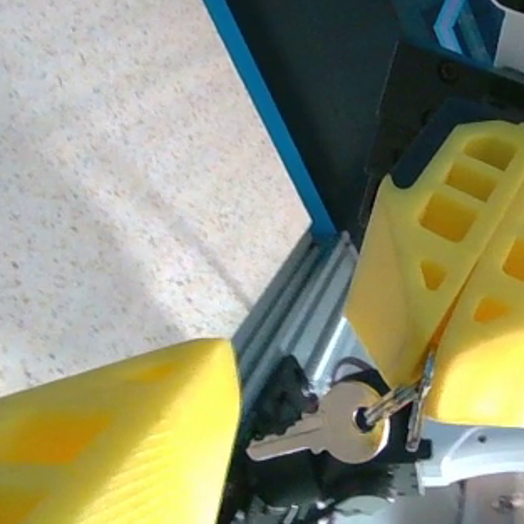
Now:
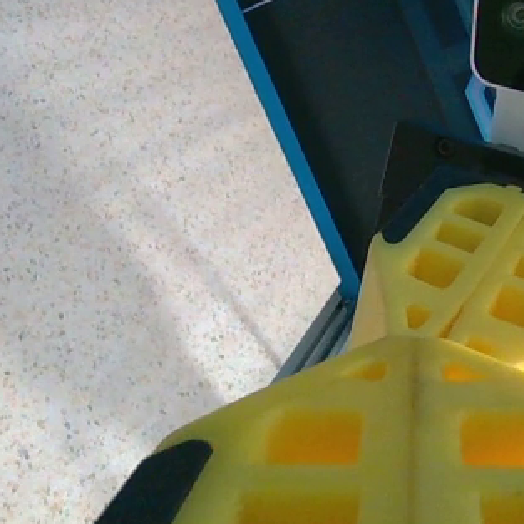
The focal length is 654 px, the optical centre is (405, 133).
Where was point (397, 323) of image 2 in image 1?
moved
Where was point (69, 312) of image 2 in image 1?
[24, 261]
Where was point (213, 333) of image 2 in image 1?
[179, 278]
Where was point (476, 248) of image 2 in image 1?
moved
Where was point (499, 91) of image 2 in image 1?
moved
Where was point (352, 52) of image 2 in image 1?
out of view
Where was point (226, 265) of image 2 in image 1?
[191, 209]
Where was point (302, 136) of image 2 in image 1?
[268, 76]
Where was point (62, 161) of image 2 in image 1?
[8, 106]
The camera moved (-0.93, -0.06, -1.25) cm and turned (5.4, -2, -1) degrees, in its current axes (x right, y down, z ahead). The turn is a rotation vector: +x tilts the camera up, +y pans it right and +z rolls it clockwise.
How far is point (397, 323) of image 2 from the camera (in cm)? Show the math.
Same point in image 1: it moved, so can't triangulate
Depth ≈ 11.7 cm
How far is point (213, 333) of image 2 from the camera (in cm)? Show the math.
Same point in image 1: (179, 278)
Lens distortion: small
Without the rotation = (179, 278) rotated by (-5.4, 2, 1) degrees = (196, 338)
Disparity in x = 196 − 213 = -17 px
Pixels from centre = 196 − 405 = -209 px
Depth = (focal length × move right − pixels from centre × move ahead) / disparity = (654 × (-0.93) − (-209) × (-1.25)) / (-17) = (-608.22 − 261.25) / (-17) = -869.47 / (-17) = 51.1 cm
